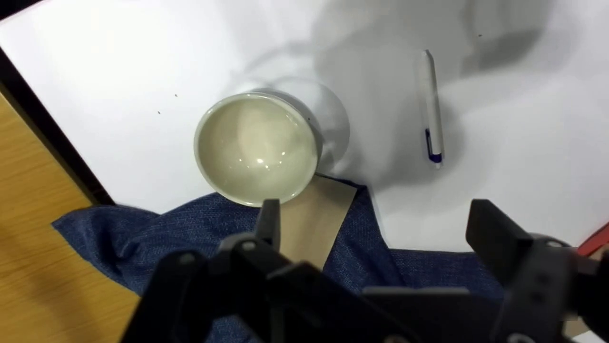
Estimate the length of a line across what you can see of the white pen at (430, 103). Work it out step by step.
Physical size ≈ 14.1 cm
Opposite edges: (425, 50), (437, 167)
Size in the image = √((437 − 425)² + (167 − 50)²) = 118 px
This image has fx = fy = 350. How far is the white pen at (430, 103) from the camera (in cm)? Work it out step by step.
Depth = focal length × physical size / size in the image = 350 × 14.1 / 118 = 41.8 cm
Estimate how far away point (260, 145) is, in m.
0.41
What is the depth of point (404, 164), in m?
0.44
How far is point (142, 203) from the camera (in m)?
0.47
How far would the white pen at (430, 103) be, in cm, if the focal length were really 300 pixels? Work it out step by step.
Depth = focal length × physical size / size in the image = 300 × 14.1 / 118 = 35.8 cm
